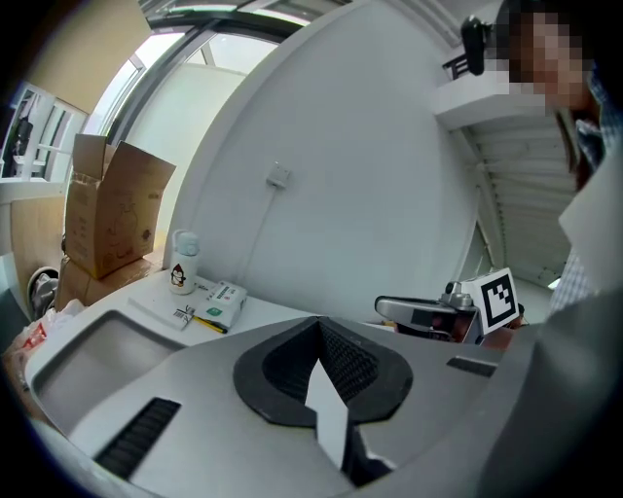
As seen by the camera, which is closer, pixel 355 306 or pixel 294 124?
pixel 294 124

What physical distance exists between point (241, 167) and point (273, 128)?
0.219 metres

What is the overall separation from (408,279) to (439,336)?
3.147 ft

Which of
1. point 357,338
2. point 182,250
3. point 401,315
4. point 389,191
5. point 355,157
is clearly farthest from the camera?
point 389,191

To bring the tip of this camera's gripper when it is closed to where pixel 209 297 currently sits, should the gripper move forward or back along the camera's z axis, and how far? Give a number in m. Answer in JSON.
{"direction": "forward", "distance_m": 0.248}

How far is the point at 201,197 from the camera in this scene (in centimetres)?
49.7

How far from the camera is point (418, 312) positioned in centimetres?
15.0

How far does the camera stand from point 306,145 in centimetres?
57.4

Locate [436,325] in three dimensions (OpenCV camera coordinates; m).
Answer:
(0.150, 0.095, 0.136)

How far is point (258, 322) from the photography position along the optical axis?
0.425 metres

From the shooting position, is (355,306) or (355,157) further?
(355,306)

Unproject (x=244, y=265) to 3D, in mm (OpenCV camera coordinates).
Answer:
(-302, 76, 608)

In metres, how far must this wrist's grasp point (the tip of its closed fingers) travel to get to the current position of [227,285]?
0.463

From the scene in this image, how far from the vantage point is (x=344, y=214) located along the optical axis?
2.260 feet

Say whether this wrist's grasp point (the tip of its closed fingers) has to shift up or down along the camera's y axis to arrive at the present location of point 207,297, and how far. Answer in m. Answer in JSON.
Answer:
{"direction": "down", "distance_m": 0.089}

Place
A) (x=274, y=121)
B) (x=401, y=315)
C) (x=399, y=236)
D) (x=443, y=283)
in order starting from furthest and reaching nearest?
(x=443, y=283) → (x=399, y=236) → (x=274, y=121) → (x=401, y=315)

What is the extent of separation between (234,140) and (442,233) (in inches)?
60.31

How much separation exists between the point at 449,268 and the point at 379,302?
1.615 meters

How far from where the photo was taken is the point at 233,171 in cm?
51.8

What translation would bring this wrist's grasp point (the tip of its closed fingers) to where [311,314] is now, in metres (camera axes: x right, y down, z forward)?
(-0.016, 0.237, 0.494)

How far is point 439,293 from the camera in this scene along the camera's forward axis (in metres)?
1.189

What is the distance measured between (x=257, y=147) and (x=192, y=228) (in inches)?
17.12

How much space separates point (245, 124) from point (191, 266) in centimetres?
59.4

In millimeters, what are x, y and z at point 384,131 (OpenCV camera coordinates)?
(400, -655, 653)

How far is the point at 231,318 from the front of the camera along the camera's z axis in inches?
13.28

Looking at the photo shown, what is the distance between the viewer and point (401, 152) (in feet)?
2.326

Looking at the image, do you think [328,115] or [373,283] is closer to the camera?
[328,115]
